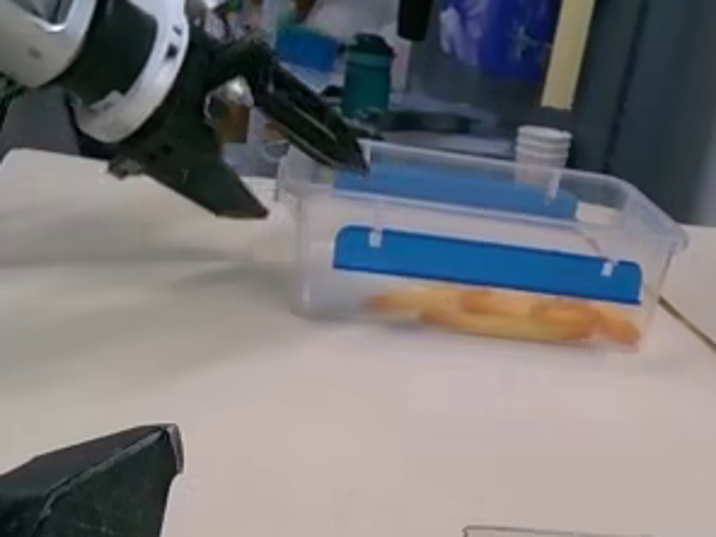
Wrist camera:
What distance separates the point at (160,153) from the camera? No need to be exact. 43 cm
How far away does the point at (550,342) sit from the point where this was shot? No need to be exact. 48 cm
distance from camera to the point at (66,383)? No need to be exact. 38 cm
